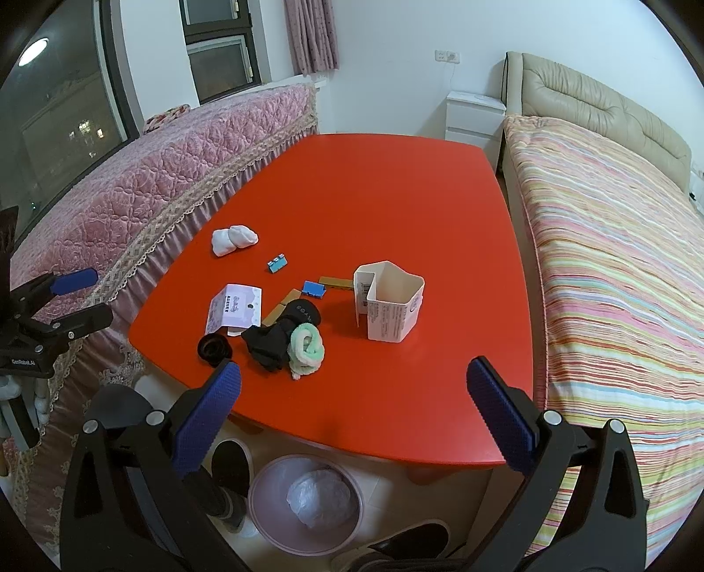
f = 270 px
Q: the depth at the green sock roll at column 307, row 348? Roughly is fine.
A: 24 cm
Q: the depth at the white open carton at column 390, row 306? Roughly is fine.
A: 22 cm
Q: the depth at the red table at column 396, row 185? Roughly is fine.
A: 47 cm
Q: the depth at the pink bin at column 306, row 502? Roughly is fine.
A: 47 cm
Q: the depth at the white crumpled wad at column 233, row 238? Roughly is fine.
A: 37 cm
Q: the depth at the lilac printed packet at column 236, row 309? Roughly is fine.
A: 29 cm
